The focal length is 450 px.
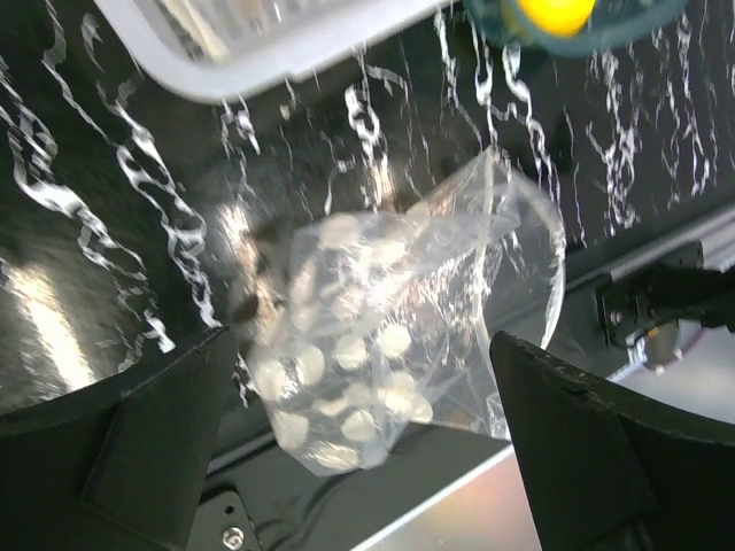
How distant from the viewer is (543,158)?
445 mm

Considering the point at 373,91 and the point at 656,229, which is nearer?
the point at 373,91

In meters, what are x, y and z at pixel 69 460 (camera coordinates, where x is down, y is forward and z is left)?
(0.026, 0.064, 0.044)

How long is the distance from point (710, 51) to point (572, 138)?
0.274 m

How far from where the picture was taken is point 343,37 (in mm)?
235

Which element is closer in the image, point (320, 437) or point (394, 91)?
point (320, 437)

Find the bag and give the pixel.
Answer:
(362, 385)

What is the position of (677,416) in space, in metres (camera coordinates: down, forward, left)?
(0.024, 0.079, -0.055)

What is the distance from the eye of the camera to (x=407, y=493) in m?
0.402

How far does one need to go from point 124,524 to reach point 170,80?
0.183 meters

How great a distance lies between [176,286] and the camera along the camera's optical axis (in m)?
0.304

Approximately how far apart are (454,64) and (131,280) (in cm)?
31.2

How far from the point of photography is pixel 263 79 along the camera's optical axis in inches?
8.57

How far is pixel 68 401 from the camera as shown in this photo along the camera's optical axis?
81mm

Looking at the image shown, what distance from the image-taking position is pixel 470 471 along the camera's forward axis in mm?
434

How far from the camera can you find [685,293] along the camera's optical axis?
480mm

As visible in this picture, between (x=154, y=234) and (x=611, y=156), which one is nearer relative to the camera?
(x=154, y=234)

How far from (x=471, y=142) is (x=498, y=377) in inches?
12.43
